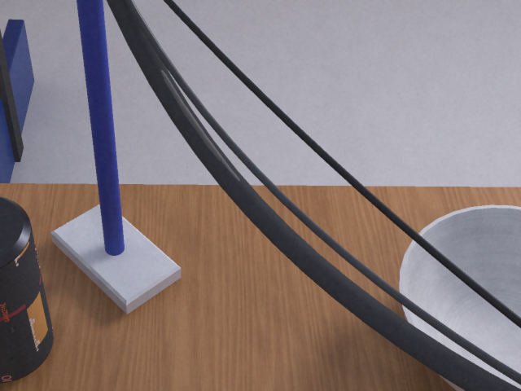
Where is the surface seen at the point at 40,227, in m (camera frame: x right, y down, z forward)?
(-0.178, 0.026, 0.639)

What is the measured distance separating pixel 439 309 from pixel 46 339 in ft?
0.934

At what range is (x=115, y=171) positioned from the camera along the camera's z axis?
0.547 metres

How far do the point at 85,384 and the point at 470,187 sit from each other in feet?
1.222

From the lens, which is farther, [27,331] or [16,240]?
[27,331]

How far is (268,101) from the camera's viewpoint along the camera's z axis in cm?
37.7

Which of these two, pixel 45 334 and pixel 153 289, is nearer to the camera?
pixel 45 334

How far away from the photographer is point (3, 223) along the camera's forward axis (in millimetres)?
478

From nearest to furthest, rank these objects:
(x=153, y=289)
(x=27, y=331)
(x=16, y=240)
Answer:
1. (x=16, y=240)
2. (x=27, y=331)
3. (x=153, y=289)

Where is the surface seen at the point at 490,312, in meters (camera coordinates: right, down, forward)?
(0.175, 0.089, 0.603)

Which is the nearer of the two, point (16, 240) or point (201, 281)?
point (16, 240)

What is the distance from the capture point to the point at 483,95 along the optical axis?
2347 millimetres

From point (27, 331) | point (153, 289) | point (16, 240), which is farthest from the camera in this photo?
point (153, 289)

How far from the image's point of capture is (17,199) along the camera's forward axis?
2.165 feet

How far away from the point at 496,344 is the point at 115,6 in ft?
1.191

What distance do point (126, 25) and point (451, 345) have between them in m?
0.327

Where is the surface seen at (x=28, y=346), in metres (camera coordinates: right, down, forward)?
(-0.153, 0.099, 0.522)

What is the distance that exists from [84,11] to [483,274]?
14.15 inches

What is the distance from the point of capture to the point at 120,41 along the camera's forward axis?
2.425 meters

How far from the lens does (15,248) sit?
0.467m

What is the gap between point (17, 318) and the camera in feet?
1.630

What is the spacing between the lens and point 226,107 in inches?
87.93

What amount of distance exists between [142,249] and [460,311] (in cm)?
24.6
